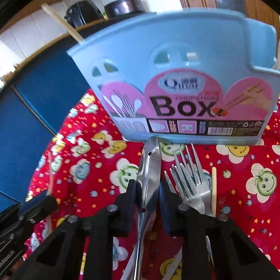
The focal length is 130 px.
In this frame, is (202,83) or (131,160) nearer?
(202,83)

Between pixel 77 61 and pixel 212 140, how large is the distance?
0.156m

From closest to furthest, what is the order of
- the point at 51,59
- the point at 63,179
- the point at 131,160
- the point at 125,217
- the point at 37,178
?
the point at 125,217 → the point at 131,160 → the point at 63,179 → the point at 37,178 → the point at 51,59

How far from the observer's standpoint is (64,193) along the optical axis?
15.9 centimetres

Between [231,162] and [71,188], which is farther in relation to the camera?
[71,188]

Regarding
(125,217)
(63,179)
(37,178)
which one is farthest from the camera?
(37,178)

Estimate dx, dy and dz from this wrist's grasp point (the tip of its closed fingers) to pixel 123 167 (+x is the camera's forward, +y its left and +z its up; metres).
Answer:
(0.018, 0.025, 0.015)

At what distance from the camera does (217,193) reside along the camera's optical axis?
102 mm

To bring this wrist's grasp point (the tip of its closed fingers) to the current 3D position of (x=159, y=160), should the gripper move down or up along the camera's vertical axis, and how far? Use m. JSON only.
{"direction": "up", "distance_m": 0.025}

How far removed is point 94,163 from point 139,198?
85 mm

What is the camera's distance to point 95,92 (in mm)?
128

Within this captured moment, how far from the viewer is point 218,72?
0.068 metres

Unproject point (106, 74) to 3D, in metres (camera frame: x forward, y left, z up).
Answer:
(0.101, 0.029, 0.056)

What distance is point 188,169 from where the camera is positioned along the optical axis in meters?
0.121

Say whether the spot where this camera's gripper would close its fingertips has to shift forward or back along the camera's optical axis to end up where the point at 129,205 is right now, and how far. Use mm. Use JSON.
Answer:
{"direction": "back", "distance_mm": 42}

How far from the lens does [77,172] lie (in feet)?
0.545

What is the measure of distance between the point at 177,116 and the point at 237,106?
2.15 inches

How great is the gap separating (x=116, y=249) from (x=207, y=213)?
9.6cm

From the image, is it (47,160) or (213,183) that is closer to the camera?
(213,183)

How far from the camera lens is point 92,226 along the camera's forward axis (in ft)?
0.197

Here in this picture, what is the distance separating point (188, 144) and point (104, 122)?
0.157m

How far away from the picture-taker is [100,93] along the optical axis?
12.5 centimetres

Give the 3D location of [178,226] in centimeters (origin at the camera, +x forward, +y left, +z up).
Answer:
(6.4, -2.2, -5.2)

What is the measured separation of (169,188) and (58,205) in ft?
0.534

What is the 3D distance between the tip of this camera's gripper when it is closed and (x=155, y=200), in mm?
22

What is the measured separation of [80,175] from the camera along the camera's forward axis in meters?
0.161

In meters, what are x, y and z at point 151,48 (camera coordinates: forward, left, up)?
(0.071, -0.006, 0.060)
